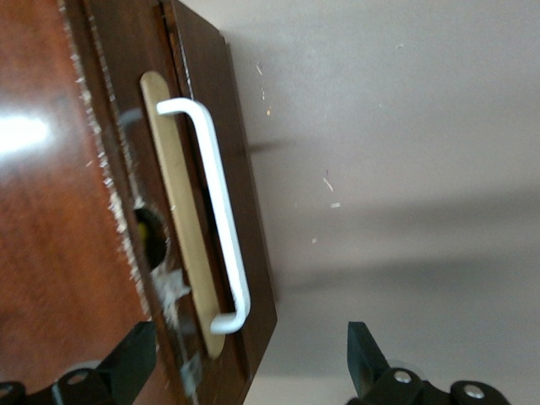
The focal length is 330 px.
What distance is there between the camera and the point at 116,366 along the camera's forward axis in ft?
0.375

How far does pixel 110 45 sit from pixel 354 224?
0.897ft

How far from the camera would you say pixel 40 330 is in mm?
208

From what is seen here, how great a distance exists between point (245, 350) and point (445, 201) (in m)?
0.242

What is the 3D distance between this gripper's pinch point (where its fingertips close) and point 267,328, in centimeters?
21.3

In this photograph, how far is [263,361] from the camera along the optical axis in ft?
1.389

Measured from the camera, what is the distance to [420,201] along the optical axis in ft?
1.094

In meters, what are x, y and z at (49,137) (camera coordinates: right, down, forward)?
(-0.119, -0.037, 0.173)

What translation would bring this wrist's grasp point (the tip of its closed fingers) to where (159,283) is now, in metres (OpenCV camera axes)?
(-0.056, -0.016, 0.027)

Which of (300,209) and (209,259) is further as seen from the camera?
(300,209)

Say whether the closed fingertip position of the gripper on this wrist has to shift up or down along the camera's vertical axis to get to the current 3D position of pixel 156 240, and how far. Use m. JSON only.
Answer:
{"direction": "up", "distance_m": 0.042}

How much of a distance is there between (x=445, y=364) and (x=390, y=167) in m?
0.232

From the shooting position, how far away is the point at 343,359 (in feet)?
1.294

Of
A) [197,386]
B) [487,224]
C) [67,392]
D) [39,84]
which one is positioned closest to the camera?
[67,392]

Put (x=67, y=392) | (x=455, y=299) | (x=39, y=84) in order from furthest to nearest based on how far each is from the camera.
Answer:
1. (x=455, y=299)
2. (x=39, y=84)
3. (x=67, y=392)

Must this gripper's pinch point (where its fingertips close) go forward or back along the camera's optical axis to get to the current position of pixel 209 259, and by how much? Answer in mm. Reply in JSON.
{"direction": "forward", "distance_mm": 71}

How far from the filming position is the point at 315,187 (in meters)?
0.357

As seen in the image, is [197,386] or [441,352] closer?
[197,386]

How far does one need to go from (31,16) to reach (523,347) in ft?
1.591

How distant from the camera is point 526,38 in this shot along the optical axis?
0.283 metres

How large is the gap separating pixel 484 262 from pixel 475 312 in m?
0.057

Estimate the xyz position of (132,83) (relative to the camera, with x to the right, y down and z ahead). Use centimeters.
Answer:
(-8.2, -7.2, 19.1)

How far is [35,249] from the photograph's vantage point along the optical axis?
0.194 metres

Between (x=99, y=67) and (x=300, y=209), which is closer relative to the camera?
(x=99, y=67)

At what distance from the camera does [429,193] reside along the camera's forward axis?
330mm

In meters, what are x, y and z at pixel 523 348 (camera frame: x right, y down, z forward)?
(0.262, 0.149, 0.340)

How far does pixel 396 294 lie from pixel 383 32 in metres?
0.270
